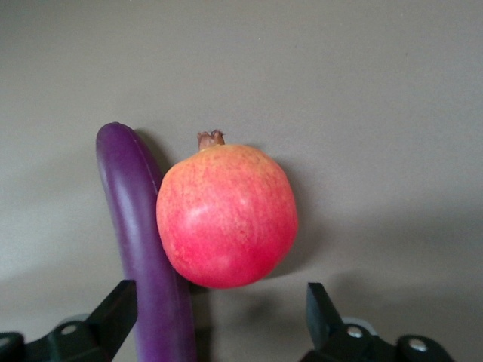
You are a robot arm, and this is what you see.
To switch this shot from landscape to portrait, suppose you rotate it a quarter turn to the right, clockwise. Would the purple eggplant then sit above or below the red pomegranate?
above
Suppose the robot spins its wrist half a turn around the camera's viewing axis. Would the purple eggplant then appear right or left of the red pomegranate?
right
